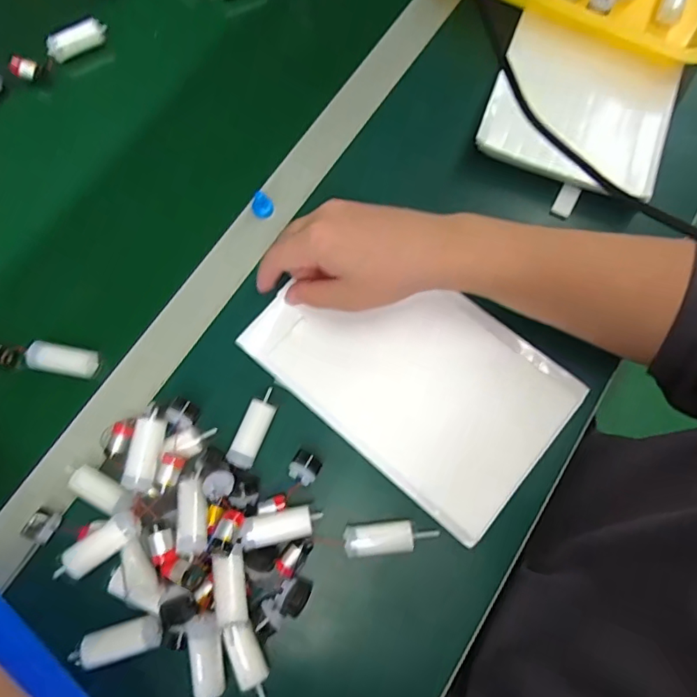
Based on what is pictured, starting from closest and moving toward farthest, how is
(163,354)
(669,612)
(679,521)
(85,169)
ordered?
(669,612), (679,521), (163,354), (85,169)

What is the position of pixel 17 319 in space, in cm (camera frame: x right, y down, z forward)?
(-36.2, -3.1, 54.5)

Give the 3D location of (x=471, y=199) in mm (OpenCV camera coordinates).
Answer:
(119, -144, 486)

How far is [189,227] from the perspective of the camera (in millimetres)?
660

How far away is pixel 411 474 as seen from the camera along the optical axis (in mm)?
381

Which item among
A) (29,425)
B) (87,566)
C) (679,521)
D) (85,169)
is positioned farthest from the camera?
(85,169)

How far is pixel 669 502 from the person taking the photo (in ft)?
0.931

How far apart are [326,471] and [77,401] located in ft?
0.956

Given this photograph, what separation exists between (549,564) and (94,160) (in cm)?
59.8

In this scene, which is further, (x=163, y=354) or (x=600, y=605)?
(x=163, y=354)

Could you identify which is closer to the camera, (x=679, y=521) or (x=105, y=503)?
(x=679, y=521)

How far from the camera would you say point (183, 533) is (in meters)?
0.343

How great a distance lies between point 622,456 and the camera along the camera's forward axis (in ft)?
1.112

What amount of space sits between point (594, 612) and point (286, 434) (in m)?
0.229

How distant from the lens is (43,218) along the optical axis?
550 mm

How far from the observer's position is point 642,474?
316 millimetres

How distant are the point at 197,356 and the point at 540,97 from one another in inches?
14.92

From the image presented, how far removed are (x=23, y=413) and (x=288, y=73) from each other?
49.2 centimetres

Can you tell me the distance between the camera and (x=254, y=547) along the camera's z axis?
344 mm

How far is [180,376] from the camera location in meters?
0.394

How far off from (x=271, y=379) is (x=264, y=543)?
0.401 ft

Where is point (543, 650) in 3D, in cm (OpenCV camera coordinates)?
(11.2, 17.4, 29.2)

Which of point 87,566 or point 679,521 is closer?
point 679,521
